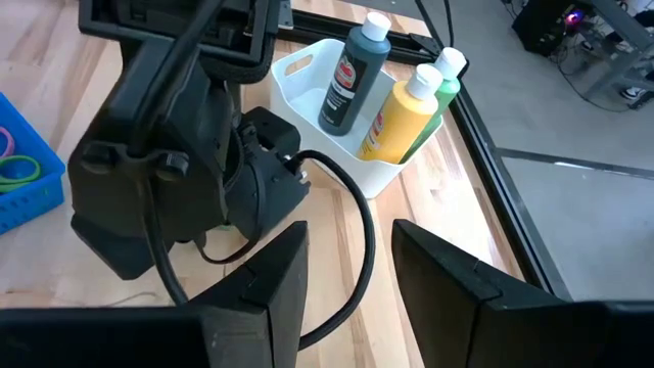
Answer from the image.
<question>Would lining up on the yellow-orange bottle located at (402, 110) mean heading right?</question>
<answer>yes</answer>
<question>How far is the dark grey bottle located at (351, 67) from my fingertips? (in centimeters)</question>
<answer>30.8</answer>
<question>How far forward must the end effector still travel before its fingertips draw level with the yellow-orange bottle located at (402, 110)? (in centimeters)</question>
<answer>22.1</answer>
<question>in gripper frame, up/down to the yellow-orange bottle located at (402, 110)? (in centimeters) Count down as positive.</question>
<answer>-1.0</answer>
